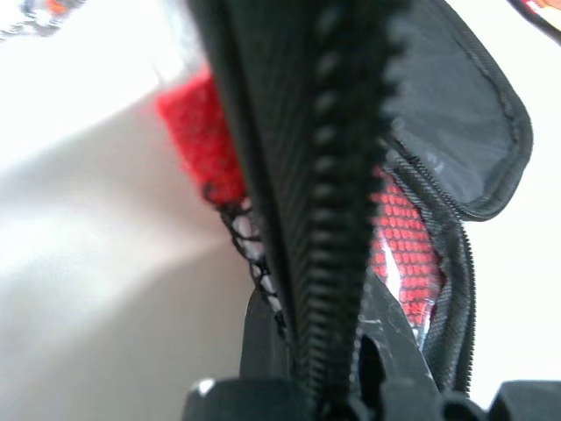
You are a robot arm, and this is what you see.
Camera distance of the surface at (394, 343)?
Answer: The surface at (394, 343) sits about 0.068 metres away.
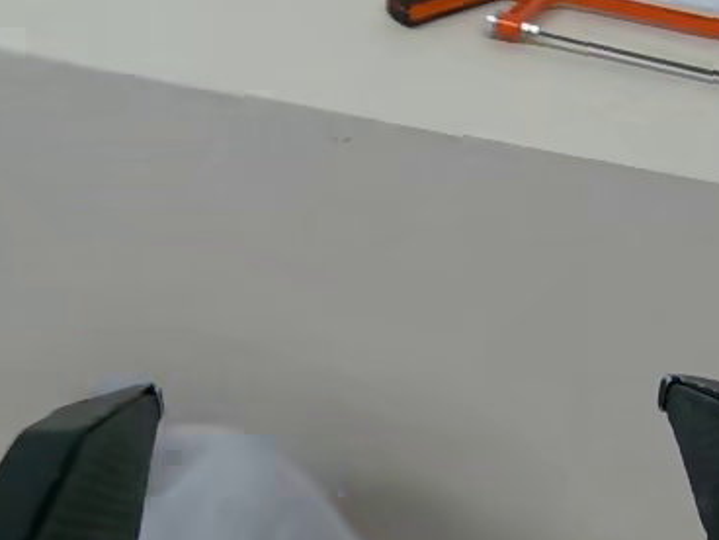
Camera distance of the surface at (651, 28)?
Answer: The surface at (651, 28) sits about 0.498 metres away.
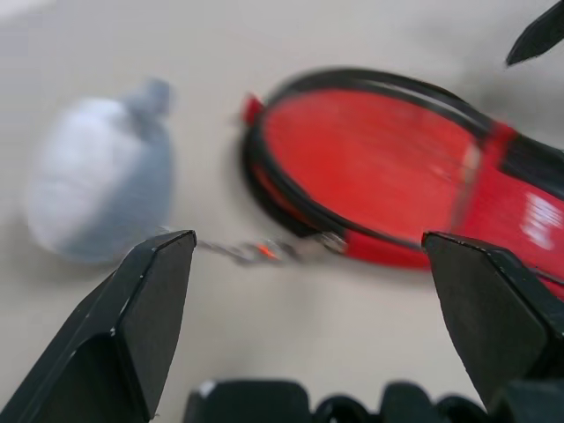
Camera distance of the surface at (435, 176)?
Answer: The surface at (435, 176) sits about 0.233 metres away.
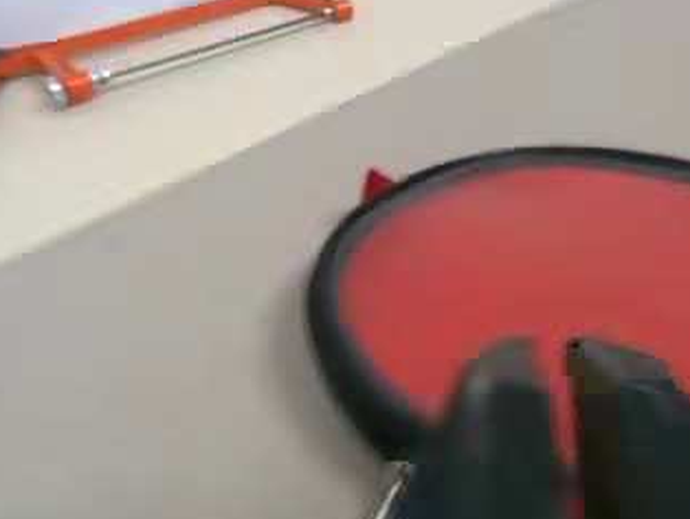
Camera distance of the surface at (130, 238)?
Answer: The surface at (130, 238) sits about 0.414 metres away.
